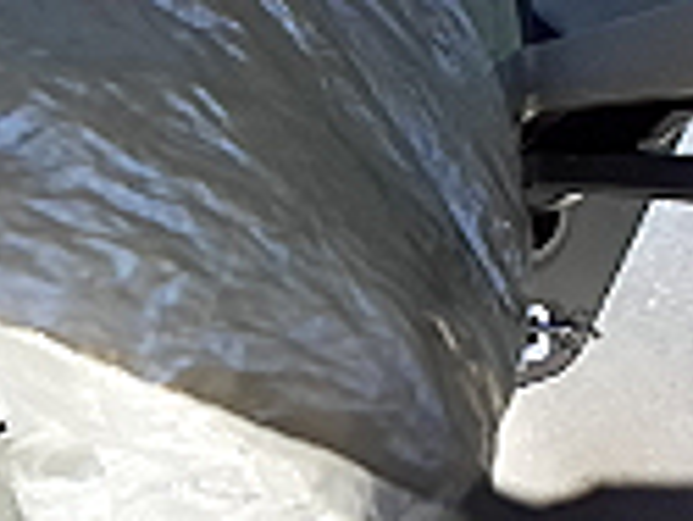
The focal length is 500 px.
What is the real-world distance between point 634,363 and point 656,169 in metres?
1.095

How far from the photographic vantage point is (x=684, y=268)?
3.800 ft

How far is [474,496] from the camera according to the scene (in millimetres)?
120

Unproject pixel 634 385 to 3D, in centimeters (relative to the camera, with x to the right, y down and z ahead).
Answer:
(63.8, 27.8, 115.7)

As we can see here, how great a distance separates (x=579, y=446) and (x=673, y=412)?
0.887 feet

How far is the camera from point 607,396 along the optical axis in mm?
1135

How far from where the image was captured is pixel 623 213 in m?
0.536

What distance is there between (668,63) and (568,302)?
1.175 ft

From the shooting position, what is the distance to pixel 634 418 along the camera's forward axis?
1.174 m

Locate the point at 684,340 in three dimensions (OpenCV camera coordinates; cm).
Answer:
(76.7, 18.3, 119.2)

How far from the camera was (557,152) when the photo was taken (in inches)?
10.37

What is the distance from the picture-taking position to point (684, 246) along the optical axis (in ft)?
3.768

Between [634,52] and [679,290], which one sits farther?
[679,290]

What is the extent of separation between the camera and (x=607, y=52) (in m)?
0.217

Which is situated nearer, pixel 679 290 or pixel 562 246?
pixel 562 246

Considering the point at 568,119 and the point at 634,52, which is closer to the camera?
the point at 634,52
